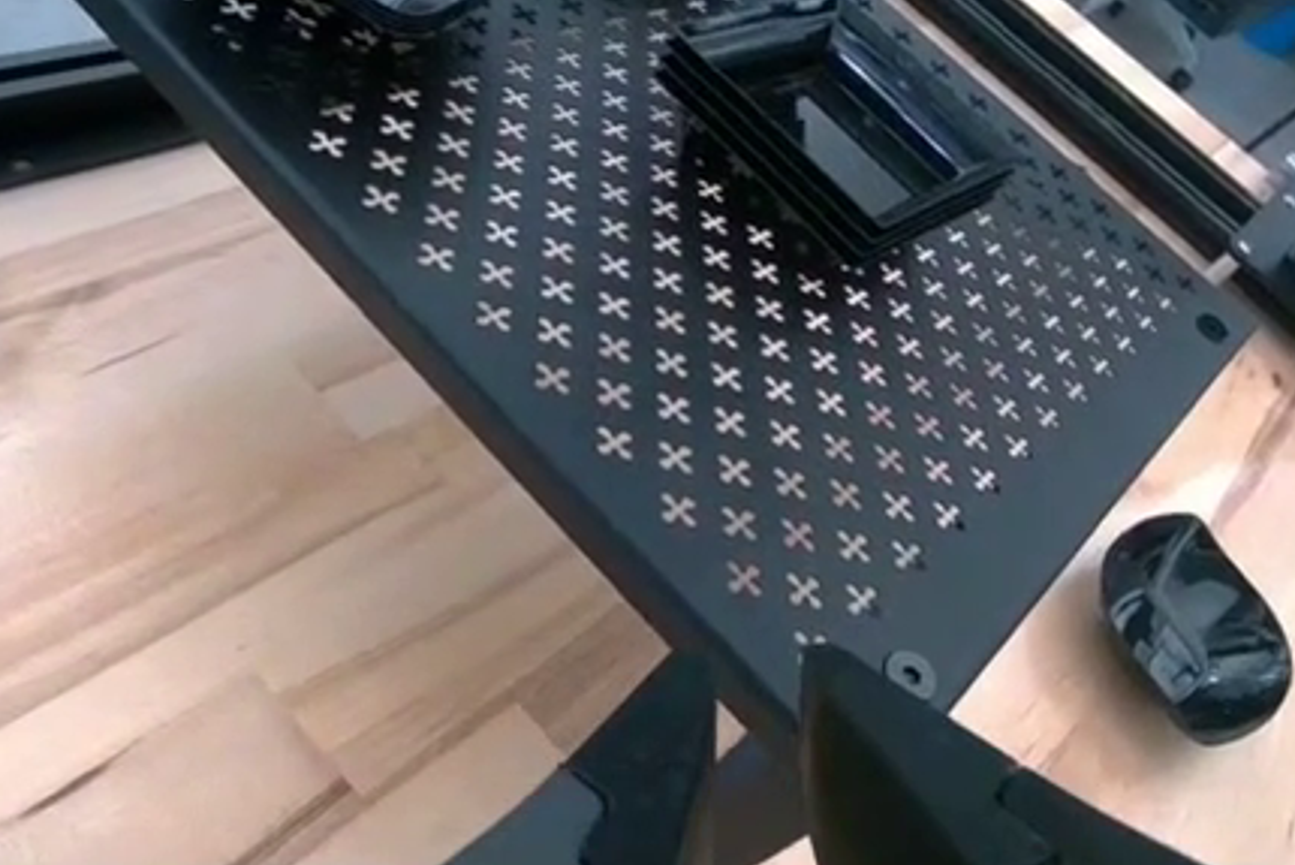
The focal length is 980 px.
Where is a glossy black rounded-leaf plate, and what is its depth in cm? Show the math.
Location: (1191, 619)
Opposite edges: (1125, 531), (1262, 722)
Apparent size = √((1262 − 1125)² + (722 − 531)²) = 235 px
True size ≈ 8.5 cm
Distance from the camera = focal length × true size ÷ apparent size = 980 × 8.5 ÷ 235 = 35.4 cm
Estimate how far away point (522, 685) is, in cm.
28.6
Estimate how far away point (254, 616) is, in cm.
26.8
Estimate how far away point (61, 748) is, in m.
0.234
